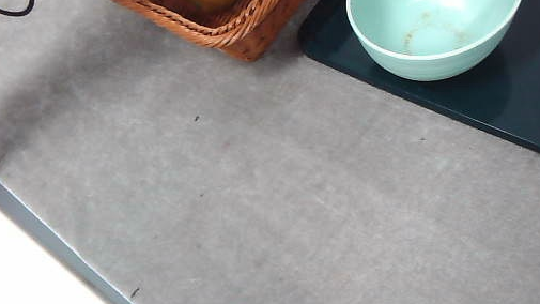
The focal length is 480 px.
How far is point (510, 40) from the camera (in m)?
0.372
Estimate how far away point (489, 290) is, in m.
0.307
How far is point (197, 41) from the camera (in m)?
0.379
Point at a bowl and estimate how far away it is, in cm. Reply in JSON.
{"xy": [428, 14], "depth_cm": 39.2}
